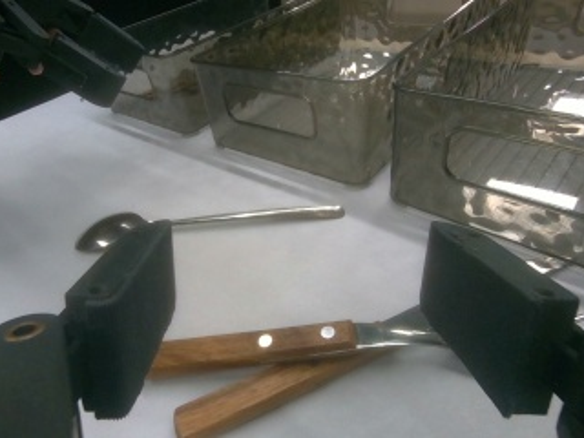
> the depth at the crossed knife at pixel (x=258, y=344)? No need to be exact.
17 cm
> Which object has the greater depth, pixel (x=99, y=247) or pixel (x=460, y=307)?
pixel (x=99, y=247)
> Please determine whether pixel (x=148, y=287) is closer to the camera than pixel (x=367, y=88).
yes
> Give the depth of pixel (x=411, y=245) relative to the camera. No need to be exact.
23 cm
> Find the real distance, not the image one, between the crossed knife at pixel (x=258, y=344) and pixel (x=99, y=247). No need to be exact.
15 cm
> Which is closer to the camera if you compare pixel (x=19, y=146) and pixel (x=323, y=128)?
pixel (x=323, y=128)
